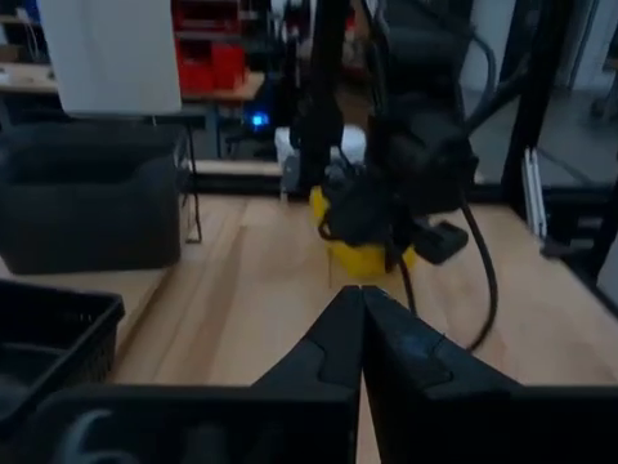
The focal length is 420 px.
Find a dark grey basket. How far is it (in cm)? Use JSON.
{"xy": [94, 191], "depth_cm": 42.2}
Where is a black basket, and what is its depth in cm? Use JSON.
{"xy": [13, 340], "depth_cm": 35.7}
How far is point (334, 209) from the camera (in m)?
0.447
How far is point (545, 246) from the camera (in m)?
0.628
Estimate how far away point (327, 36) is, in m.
0.593
